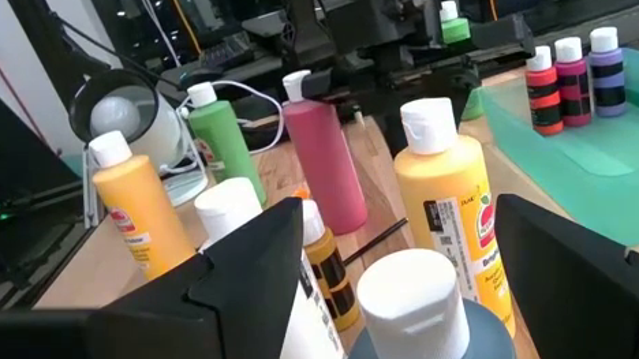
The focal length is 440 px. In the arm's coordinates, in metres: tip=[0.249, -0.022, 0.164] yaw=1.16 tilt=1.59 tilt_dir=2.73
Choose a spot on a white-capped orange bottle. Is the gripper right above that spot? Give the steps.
White-capped orange bottle: pixel (127, 182)
Spot straight below the gripper: (440, 318)
Gap right in the picture ≈ -0.235 m
Gap up in the picture ≈ 0.240 m
Picture right, in the arm's axes = (cos(yaw), sin(yaw)) = (cos(1.16), sin(1.16)) = (0.399, 0.917)
Picture up, in the arm's axes = (-sin(yaw), cos(yaw)) = (-0.917, 0.399)
Move = gap right · picture right + gap up · picture up = -0.235 · (0.399, 0.917) + 0.240 · (-0.917, 0.399) = (-0.314, -0.120) m
Target = tip + move = (0.249, -0.022) + (-0.314, -0.120) = (-0.065, -0.142) m
Length of the move = √((-0.314)² + (-0.120)²) = 0.336 m
Lined up (within 0.02 m)? 0.336 ≥ 0.02, so no
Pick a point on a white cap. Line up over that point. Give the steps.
White cap: pixel (408, 296)
Spot straight below the gripper: (440, 318)
Gap right in the picture ≈ -0.007 m
Gap up in the picture ≈ 0.006 m
Picture right, in the arm's axes = (cos(yaw), sin(yaw)) = (cos(1.16), sin(1.16)) = (0.399, 0.917)
Picture up, in the arm's axes = (-sin(yaw), cos(yaw)) = (-0.917, 0.399)
Move = gap right · picture right + gap up · picture up = -0.007 · (0.399, 0.917) + 0.006 · (-0.917, 0.399) = (-0.008, -0.004) m
Target = tip + move = (0.249, -0.022) + (-0.008, -0.004) = (0.241, -0.026) m
Length of the move = √((-0.008)² + (-0.004)²) = 0.009 m
Lined up already (within 0.02 m)? 0.009 < 0.02, so yes
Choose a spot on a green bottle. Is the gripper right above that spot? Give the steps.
Green bottle: pixel (221, 144)
Spot straight below the gripper: (440, 318)
Gap right in the picture ≈ -0.207 m
Gap up in the picture ≈ 0.379 m
Picture right, in the arm's axes = (cos(yaw), sin(yaw)) = (cos(1.16), sin(1.16)) = (0.399, 0.917)
Picture up, in the arm's axes = (-sin(yaw), cos(yaw)) = (-0.917, 0.399)
Move = gap right · picture right + gap up · picture up = -0.207 · (0.399, 0.917) + 0.379 · (-0.917, 0.399) = (-0.430, -0.039) m
Target = tip + move = (0.249, -0.022) + (-0.430, -0.039) = (-0.181, -0.061) m
Length of the move = √((-0.430)² + (-0.039)²) = 0.432 m
Lined up (within 0.02 m)? 0.432 ≥ 0.02, so no
